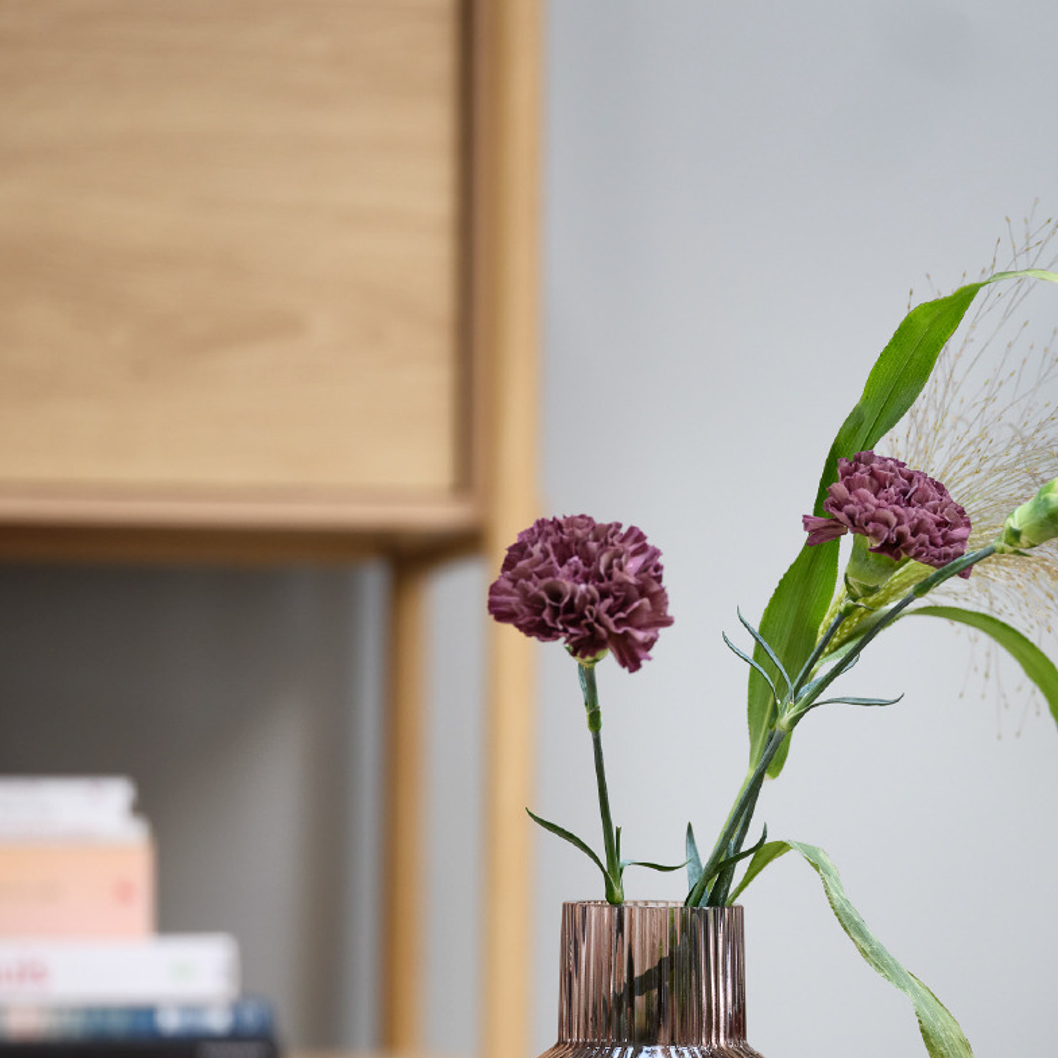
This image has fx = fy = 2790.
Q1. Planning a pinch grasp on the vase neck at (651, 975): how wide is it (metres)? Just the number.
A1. 0.068

